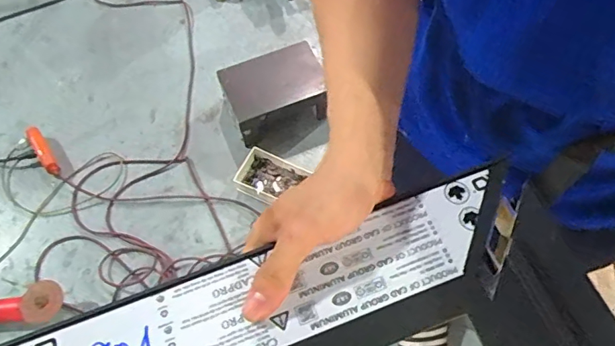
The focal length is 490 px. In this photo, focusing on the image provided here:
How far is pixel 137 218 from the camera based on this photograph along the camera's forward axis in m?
1.37

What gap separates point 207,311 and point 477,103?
29.6 cm

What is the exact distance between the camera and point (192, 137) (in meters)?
1.48

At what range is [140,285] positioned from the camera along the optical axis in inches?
50.53

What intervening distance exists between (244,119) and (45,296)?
0.69 meters

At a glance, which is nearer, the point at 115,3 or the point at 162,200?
the point at 162,200

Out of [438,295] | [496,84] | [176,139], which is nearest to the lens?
[438,295]

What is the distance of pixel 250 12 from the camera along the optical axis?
5.426 feet

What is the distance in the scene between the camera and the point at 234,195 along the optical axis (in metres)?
1.39

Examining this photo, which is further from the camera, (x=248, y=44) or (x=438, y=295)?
(x=248, y=44)

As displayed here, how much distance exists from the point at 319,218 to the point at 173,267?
1.07 metres

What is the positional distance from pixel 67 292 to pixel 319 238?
1.18 m

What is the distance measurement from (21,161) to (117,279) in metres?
0.52

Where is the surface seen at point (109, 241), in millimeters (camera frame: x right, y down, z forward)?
(-541, 188, 1343)

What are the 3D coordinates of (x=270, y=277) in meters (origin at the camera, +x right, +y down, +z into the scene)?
(-0.024, 0.067, 0.312)

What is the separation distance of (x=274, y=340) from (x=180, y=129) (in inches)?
48.56

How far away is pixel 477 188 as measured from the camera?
1.162 ft

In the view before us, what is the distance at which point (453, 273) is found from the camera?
32.7 cm

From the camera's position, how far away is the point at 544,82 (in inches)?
14.04

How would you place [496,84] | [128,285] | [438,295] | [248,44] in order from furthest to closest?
[248,44] → [128,285] → [496,84] → [438,295]

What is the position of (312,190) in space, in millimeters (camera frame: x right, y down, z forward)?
(3, 12, 319)

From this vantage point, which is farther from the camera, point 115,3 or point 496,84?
point 115,3

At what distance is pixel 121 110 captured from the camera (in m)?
1.53
